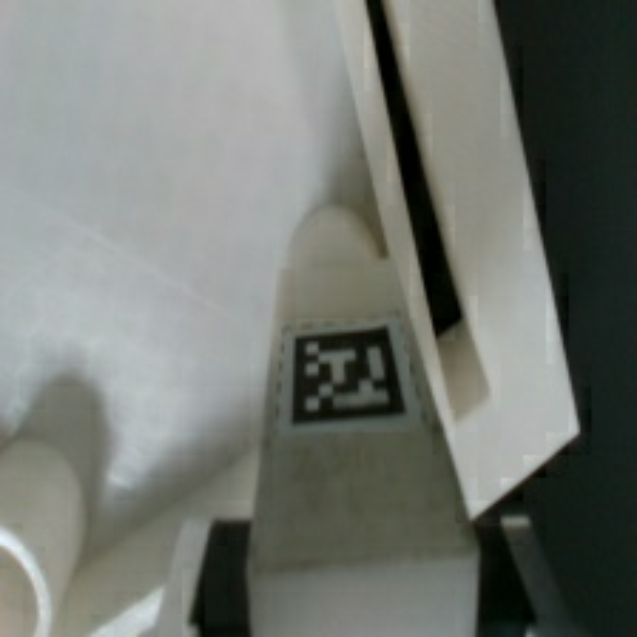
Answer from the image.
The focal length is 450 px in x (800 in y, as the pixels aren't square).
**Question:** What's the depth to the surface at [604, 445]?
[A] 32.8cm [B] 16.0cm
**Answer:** [B] 16.0cm

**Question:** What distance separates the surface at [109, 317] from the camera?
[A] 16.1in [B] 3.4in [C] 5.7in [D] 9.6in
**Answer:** [C] 5.7in

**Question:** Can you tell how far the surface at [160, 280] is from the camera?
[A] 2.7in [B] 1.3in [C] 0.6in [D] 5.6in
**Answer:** [D] 5.6in

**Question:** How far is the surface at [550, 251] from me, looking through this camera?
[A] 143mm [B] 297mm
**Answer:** [A] 143mm

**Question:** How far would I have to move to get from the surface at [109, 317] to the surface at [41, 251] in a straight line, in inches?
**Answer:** 0.9in

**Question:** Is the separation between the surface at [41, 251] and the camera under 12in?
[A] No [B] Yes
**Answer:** [B] Yes

